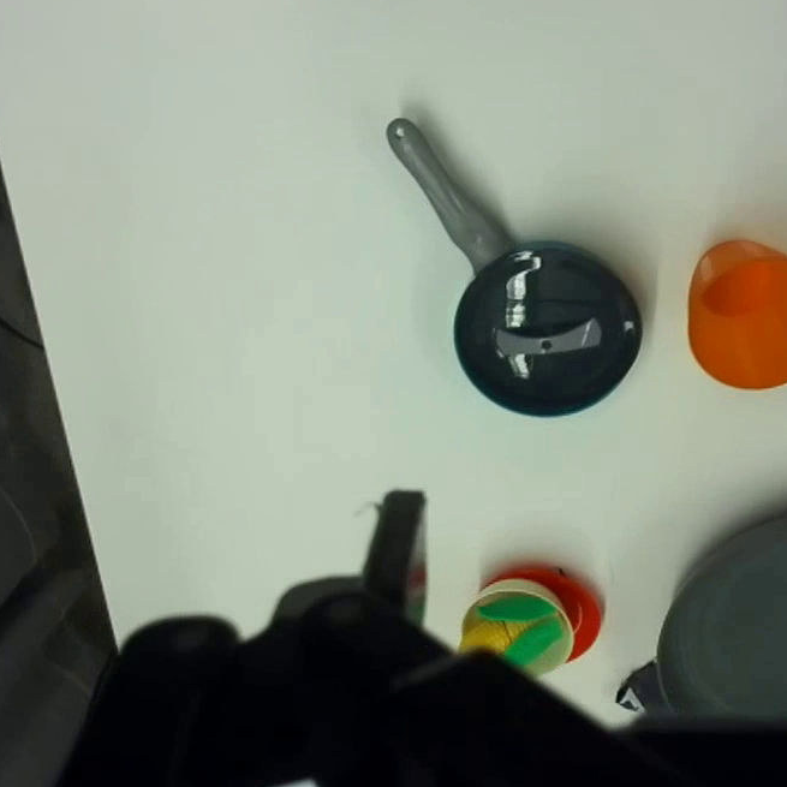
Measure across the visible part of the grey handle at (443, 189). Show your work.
Physical size ~ 9.8 cm
Opposite edges: (392, 121), (495, 257)
Size in the image = sqrt((495 - 392)**2 + (257 - 121)**2) = 171 px
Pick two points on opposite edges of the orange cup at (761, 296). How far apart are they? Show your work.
Physical size ~ 8.3 cm
Opposite edges: (761, 245), (761, 388)
Size in the image = 388 - 245 = 143 px
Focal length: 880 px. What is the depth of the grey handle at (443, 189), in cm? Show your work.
Distance from the camera = focal length * physical size / size in the image = 880 * 9.8 / 171 = 50.4 cm
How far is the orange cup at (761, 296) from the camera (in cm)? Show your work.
Distance from the camera = focal length * physical size / size in the image = 880 * 8.3 / 143 = 51.1 cm
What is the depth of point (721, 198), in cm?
53.4
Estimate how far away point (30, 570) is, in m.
1.536
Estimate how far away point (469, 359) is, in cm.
56.2
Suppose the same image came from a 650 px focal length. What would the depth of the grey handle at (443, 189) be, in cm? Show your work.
Distance from the camera = focal length * physical size / size in the image = 650 * 9.8 / 171 = 37.3 cm
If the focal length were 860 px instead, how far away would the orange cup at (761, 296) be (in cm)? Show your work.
Distance from the camera = focal length * physical size / size in the image = 860 * 8.3 / 143 = 49.9 cm
